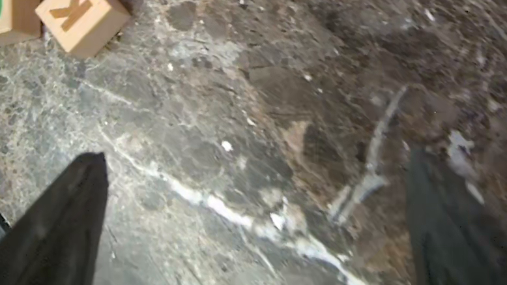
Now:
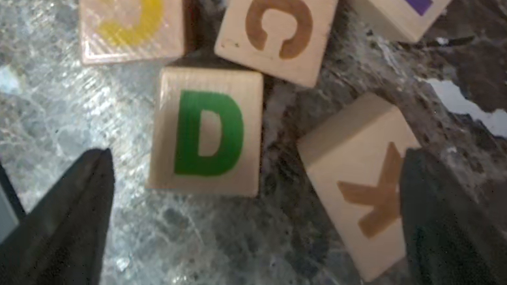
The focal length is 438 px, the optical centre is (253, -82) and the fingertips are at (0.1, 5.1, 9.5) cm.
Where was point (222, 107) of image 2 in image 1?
out of view
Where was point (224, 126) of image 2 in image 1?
out of view
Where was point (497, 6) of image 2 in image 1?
out of view
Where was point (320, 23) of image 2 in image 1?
out of view
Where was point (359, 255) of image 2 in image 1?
[65, 41]
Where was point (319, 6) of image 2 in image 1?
out of view
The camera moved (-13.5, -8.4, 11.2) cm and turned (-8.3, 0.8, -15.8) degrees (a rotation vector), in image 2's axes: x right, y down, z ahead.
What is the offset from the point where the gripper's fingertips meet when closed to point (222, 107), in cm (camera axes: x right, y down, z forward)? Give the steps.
Match in image 1: out of view, so can't triangulate
Depth ≈ 11.9 cm
Right of the camera ≈ -0.8 cm
Down from the camera ≈ 4.8 cm
Offset = (right, down, depth) − fingertips = (-0.8, 4.8, 11.9) − (0.1, 5.1, 9.5) = (-0.9, -0.3, 2.4) cm
Between the fingers? no
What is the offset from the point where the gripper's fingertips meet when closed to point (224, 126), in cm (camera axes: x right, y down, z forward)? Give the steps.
Match in image 1: out of view, so can't triangulate
Depth ≈ 11.8 cm
Right of the camera ≈ -0.8 cm
Down from the camera ≈ 5.2 cm
Offset = (right, down, depth) − fingertips = (-0.8, 5.2, 11.8) − (0.1, 5.1, 9.5) = (-0.9, 0.1, 2.3) cm
Between the fingers? no
